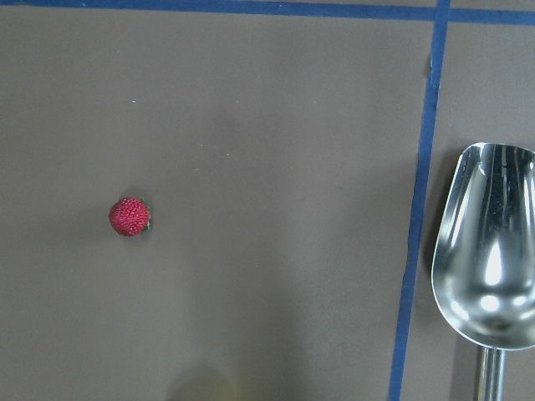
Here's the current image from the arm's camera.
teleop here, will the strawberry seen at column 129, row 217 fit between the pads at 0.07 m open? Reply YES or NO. YES
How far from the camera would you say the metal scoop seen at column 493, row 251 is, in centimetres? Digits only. 28.8
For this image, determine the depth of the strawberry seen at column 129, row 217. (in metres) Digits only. 0.312
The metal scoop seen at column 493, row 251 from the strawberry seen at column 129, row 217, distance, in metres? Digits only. 0.282
